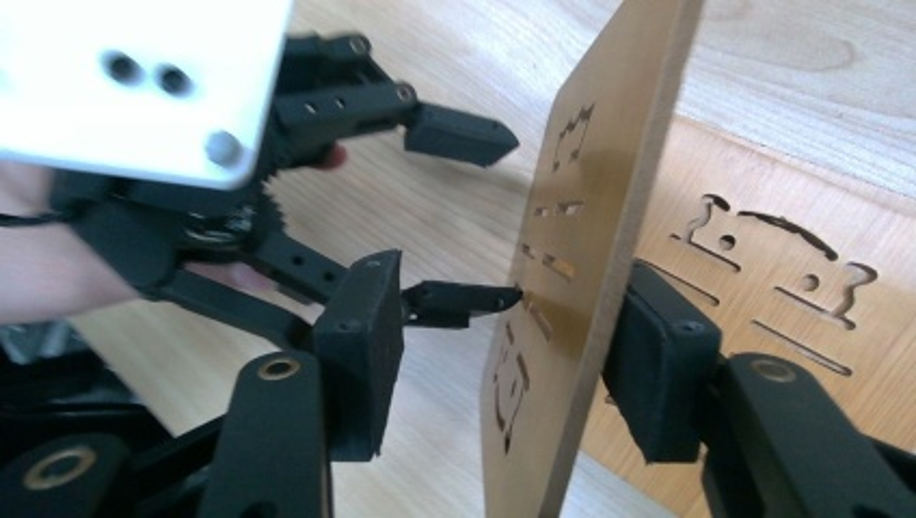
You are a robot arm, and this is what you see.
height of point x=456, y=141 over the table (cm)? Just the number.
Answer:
4.7
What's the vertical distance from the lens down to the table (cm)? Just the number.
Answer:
21.4
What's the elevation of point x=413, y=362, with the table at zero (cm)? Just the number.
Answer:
0.0
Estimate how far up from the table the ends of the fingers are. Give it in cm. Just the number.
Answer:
10.5
